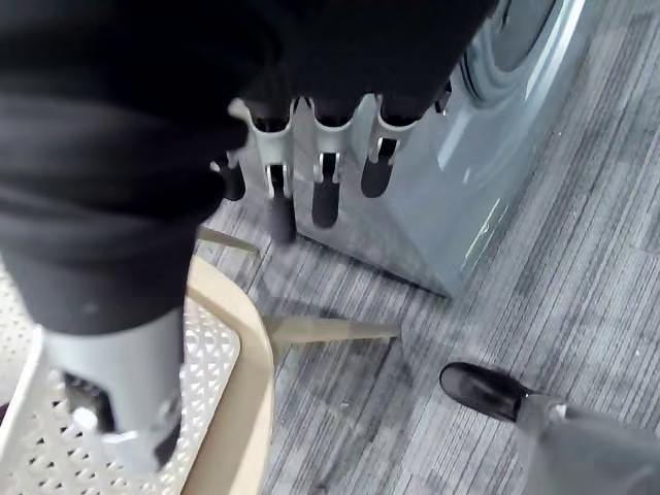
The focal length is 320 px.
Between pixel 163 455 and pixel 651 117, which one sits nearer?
pixel 163 455

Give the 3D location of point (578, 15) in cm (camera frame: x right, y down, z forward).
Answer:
(38.3, -37.6, 47.9)

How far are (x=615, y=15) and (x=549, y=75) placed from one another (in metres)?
0.268

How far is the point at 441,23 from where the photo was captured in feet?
0.205

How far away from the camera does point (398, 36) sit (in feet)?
0.209

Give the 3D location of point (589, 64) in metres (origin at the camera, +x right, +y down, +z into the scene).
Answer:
(0.477, -0.361, 0.574)

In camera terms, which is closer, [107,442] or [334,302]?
[107,442]

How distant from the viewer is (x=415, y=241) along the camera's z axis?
36.2 cm

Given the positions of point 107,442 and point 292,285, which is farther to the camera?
point 292,285

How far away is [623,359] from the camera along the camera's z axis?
1.604 feet

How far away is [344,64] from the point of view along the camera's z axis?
67mm

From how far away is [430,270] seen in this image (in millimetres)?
479

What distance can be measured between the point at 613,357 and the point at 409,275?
0.325m

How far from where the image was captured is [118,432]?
6.4 cm

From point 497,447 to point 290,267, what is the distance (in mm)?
511

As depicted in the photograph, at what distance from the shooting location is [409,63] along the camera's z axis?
7.1 centimetres

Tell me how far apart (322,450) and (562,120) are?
76.1cm

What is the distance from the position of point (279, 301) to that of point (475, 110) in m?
0.538

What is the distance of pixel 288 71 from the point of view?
0.066 meters

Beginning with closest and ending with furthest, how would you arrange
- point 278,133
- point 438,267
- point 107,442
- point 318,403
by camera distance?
point 107,442
point 278,133
point 438,267
point 318,403

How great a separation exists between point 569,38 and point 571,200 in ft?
0.809

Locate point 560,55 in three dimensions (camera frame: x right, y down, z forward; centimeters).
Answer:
(35.6, -31.6, 48.1)

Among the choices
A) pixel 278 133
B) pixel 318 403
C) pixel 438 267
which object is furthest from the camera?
pixel 318 403
